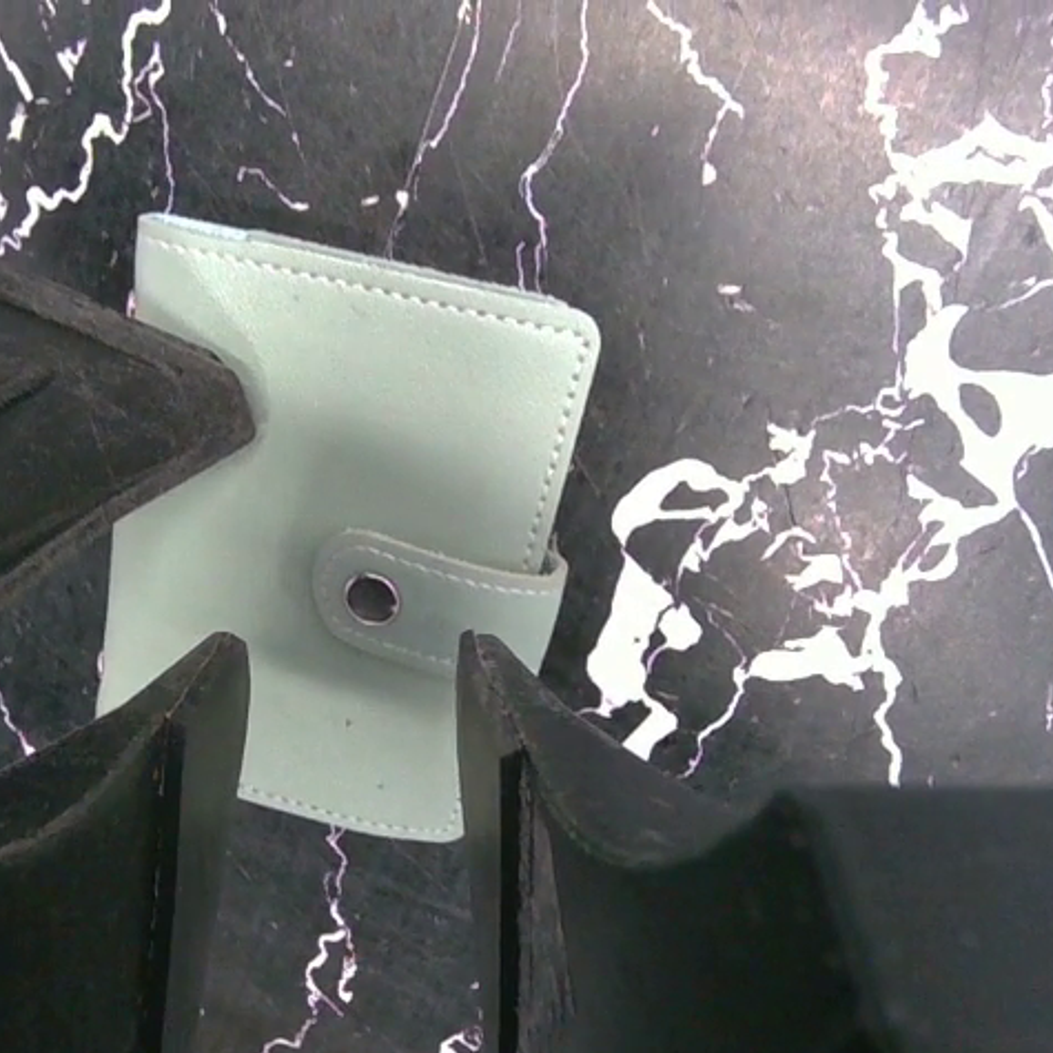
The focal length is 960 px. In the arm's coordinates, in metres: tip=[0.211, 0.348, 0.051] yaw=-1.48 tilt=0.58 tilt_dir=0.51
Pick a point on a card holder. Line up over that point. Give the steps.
Card holder: at (351, 544)
Where the gripper would land: (386, 594)
Offset right in the picture ~ -0.006 m
Offset up in the picture ~ 0.009 m
Picture right, in the arm's axes = (cos(yaw), sin(yaw)) = (cos(-1.48), sin(-1.48)) = (0.091, -0.996)
Picture up, in the arm's axes = (-sin(yaw), cos(yaw)) = (0.996, 0.091)
Move = offset right * picture right + offset up * picture up = -0.006 * (0.091, -0.996) + 0.009 * (0.996, 0.091) = (0.008, 0.007) m
Target = tip + move = (0.211, 0.348) + (0.008, 0.007) = (0.219, 0.355) m
Distance to move = sqrt(0.008**2 + 0.007**2) = 0.011 m
Lined up already (within 0.02 m)? 0.011 < 0.02, so yes
